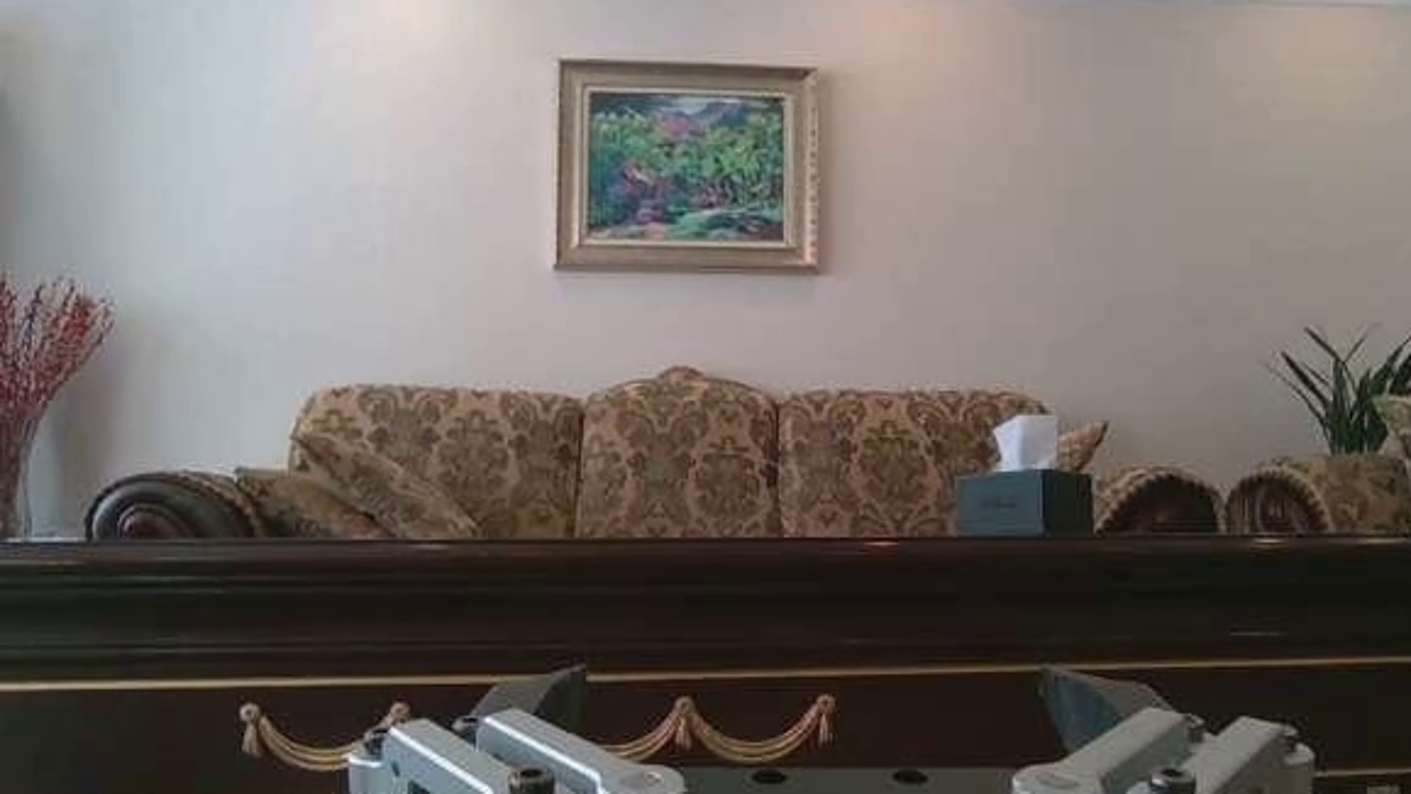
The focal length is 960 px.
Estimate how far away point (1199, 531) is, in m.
1.96
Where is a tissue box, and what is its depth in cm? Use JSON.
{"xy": [1043, 502], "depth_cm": 109.2}
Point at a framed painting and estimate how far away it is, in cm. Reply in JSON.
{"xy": [687, 160], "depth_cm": 292.2}
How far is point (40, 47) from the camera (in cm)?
281.2
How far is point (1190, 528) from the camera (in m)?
1.96
